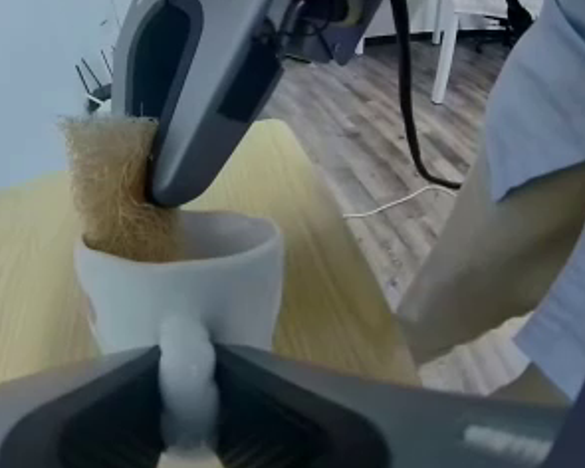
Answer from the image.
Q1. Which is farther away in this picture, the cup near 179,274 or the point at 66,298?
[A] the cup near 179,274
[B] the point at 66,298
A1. [B]

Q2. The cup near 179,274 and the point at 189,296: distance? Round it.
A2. 1 centimetre

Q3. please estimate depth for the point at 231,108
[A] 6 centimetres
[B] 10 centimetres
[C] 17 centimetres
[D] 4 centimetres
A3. [B]

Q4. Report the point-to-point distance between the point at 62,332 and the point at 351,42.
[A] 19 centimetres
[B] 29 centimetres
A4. [B]

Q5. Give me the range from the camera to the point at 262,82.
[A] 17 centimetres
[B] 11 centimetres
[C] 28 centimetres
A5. [B]

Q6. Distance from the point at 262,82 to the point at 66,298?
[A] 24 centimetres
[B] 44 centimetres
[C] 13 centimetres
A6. [A]

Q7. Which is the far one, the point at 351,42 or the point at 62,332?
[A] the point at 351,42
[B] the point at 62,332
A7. [B]

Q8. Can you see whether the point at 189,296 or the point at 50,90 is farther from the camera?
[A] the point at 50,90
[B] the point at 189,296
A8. [A]

